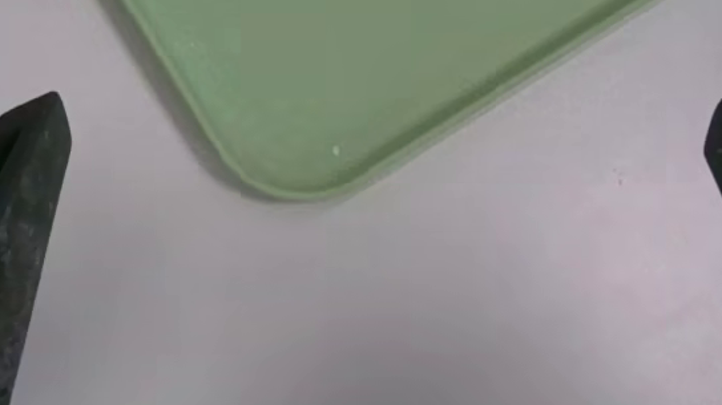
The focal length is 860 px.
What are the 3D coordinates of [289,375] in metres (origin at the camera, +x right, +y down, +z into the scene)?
(-0.025, 0.059, 0.297)

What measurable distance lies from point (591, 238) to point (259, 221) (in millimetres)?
120

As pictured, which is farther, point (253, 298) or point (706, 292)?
point (706, 292)

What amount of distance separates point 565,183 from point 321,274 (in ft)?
0.311

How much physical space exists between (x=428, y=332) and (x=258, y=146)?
88 millimetres

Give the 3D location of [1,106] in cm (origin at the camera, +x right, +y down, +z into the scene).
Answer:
(-12.3, -3.3, 28.7)

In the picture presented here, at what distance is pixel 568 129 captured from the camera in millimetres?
316

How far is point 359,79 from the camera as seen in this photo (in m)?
0.305

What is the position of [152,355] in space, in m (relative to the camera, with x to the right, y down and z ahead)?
(-0.071, 0.051, 0.290)

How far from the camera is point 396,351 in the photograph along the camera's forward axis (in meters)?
0.303

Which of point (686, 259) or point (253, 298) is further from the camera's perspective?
point (686, 259)

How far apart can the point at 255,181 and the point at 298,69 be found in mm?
43

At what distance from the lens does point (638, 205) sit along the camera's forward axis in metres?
0.318

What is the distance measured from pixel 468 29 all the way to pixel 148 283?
0.145 metres

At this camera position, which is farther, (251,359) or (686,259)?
(686,259)

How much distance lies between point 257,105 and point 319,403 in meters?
0.105

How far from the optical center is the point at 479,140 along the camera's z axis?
311 millimetres

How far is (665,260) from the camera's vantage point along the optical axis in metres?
0.319

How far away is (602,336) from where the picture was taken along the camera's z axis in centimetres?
31.4

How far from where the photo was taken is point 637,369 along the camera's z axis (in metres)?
0.315

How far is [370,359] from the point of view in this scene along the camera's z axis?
11.86 inches
